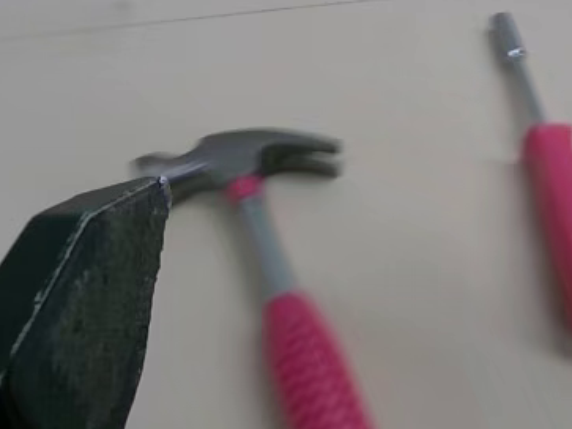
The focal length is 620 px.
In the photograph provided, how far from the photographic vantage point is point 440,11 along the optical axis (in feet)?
0.903

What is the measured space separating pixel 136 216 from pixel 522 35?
221 mm

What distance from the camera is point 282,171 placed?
0.222 metres

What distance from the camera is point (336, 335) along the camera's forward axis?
18.3 cm

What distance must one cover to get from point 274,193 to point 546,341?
10.2cm

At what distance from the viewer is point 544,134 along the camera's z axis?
0.203 metres

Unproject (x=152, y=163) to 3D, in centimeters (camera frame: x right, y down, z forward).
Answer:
(-4.5, -1.7, 21.9)

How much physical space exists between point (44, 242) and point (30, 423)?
0.063 ft

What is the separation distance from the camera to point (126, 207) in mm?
84

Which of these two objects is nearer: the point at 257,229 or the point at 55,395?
the point at 55,395

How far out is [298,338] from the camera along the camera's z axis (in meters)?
0.171

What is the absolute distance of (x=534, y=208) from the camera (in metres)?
0.203

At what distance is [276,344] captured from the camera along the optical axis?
0.173 meters

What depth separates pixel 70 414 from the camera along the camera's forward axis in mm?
66

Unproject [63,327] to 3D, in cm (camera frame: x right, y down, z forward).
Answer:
(-2.3, 1.2, 6.6)

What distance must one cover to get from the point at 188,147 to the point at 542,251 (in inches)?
5.03

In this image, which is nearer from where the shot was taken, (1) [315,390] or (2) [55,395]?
(2) [55,395]

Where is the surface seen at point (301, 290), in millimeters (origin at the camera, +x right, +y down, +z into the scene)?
(5, 23, 186)

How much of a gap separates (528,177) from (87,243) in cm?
17.6

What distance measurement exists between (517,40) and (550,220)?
0.321ft
